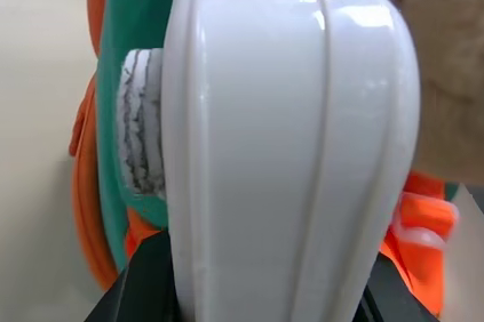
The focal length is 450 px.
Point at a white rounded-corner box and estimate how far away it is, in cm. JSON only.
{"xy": [291, 95], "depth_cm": 5.3}
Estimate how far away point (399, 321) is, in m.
0.06
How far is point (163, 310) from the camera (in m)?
0.06
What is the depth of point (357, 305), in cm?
6.2
